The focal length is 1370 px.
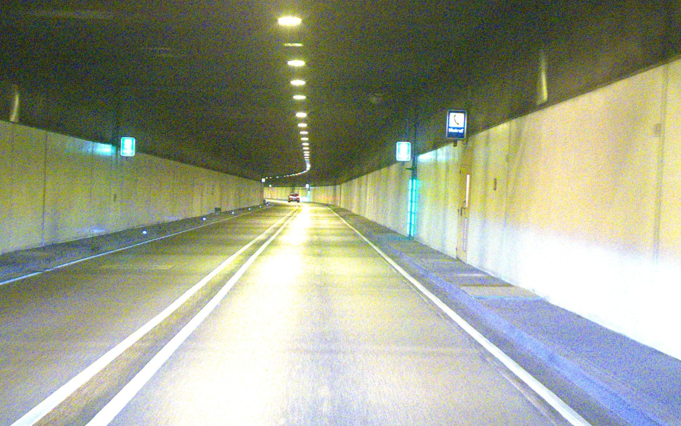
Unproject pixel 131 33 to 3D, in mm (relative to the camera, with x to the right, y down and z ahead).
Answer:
(-4531, -3862, 29614)

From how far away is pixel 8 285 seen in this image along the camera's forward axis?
72.2 feet

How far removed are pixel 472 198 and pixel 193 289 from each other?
9.92 meters

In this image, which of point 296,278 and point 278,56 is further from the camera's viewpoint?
point 278,56

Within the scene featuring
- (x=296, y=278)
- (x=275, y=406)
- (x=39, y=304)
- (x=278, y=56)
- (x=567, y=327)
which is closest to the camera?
(x=275, y=406)

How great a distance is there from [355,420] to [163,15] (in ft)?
59.3

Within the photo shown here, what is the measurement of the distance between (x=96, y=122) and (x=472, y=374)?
2705 cm

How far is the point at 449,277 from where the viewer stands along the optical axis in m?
23.8

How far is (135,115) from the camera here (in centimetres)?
4525

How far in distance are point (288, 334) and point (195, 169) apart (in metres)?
52.0

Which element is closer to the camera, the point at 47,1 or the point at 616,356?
the point at 616,356

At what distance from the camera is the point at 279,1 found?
79.2 ft

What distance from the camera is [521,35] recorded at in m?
22.9

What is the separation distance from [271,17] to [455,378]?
1590 cm

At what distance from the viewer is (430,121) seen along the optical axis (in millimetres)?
43169

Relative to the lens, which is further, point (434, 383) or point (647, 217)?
point (647, 217)

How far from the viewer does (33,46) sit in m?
29.2

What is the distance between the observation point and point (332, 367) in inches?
472

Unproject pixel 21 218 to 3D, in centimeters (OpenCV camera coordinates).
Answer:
(-666, 11, 2864)

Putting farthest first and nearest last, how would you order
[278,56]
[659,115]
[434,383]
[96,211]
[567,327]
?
[96,211] > [278,56] > [567,327] > [659,115] > [434,383]

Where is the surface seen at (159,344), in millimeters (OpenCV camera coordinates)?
(-1825, 1315, 13821)

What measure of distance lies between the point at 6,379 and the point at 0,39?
16282 millimetres

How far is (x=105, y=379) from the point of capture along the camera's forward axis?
439 inches
